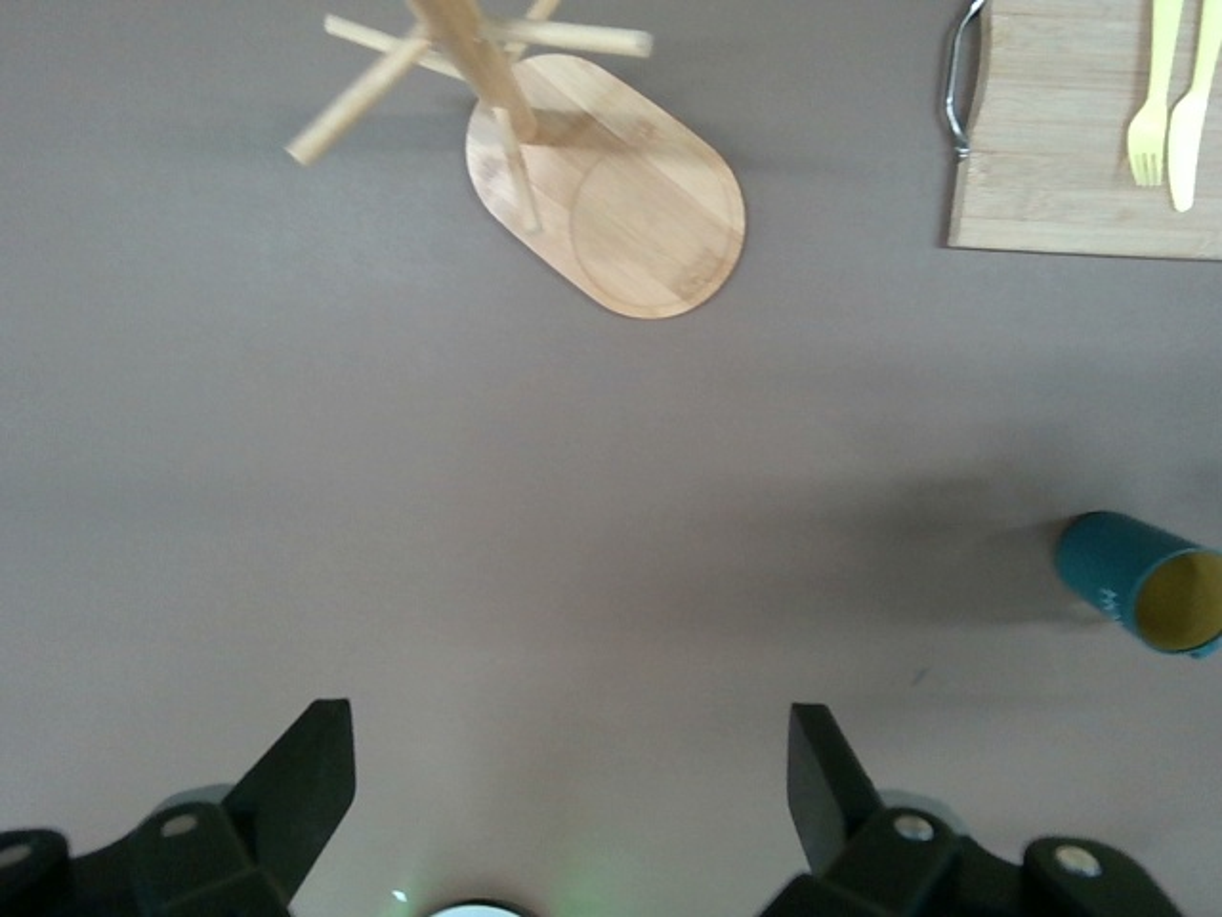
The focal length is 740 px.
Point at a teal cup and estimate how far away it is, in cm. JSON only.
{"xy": [1142, 574], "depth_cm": 51.8}
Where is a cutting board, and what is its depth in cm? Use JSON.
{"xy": [1045, 182], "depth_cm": 53.4}
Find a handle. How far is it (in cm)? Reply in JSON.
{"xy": [957, 39], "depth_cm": 52.2}
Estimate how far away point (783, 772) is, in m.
0.667
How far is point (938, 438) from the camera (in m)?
0.596
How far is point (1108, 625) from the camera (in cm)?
63.4
